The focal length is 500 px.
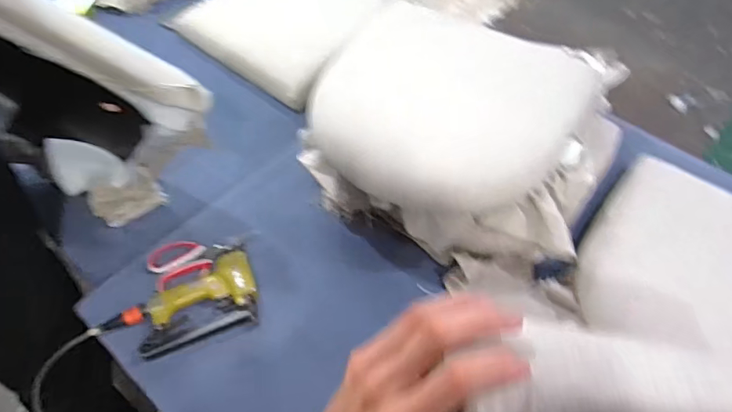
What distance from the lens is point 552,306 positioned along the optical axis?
2.776 feet

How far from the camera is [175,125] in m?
0.735

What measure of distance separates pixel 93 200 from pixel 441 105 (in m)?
0.692

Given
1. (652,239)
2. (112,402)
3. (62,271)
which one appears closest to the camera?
(652,239)

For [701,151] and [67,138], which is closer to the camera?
[67,138]

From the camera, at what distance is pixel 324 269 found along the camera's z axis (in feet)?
2.955

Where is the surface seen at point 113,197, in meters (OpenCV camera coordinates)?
(-0.505, -0.016, 1.007)

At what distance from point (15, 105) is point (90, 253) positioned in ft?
0.953

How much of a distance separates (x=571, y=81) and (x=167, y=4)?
1124 mm

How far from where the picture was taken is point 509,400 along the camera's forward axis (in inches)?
10.33

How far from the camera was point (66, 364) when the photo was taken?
1063 mm

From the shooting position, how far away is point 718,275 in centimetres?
79.7

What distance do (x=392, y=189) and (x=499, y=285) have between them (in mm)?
246

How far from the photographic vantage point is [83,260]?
0.904m

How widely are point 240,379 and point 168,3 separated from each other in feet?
3.701

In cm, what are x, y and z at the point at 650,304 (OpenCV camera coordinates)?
(42.8, 14.8, 75.9)

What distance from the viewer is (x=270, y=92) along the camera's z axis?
3.831ft

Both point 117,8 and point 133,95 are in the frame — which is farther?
point 117,8

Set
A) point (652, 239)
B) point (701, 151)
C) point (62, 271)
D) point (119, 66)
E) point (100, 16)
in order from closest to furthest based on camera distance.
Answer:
point (119, 66), point (652, 239), point (62, 271), point (100, 16), point (701, 151)

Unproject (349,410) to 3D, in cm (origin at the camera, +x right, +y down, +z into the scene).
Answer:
(-0.9, 11.4, 28.1)

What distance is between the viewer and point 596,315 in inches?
31.42

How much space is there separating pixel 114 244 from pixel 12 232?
16.3cm

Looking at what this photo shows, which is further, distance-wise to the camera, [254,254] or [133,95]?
[254,254]
